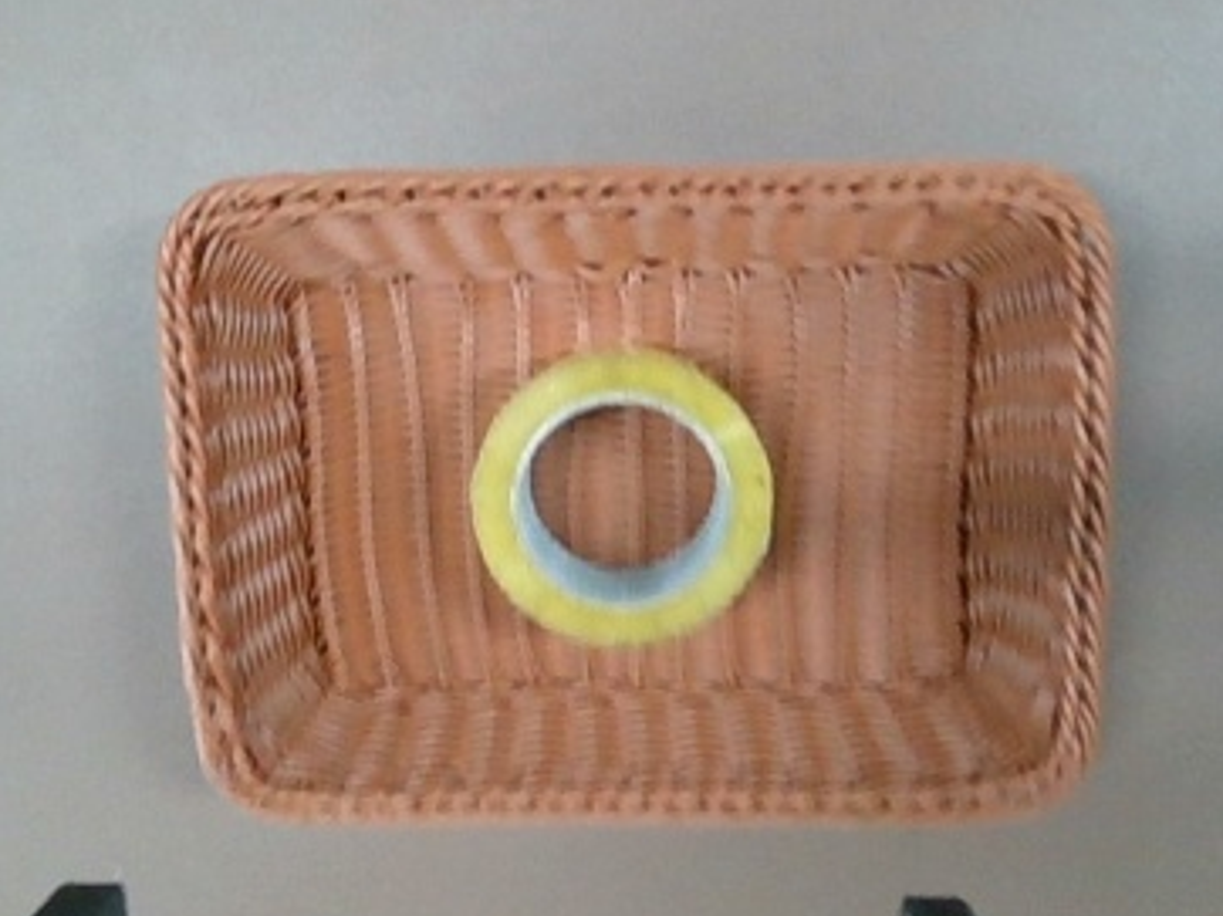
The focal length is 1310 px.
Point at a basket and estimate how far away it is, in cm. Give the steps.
Pixel: (623, 187)
Edges: (170, 493), (1109, 493)
Size in pixels = 1109 - 170 = 939 px
True size ≈ 34.4 cm
Distance = focal length * true size / size in pixels = 1310 * 34.4 / 939 = 48.0 cm
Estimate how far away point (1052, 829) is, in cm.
56.5
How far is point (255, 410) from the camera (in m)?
0.52
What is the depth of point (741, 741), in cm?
52.9
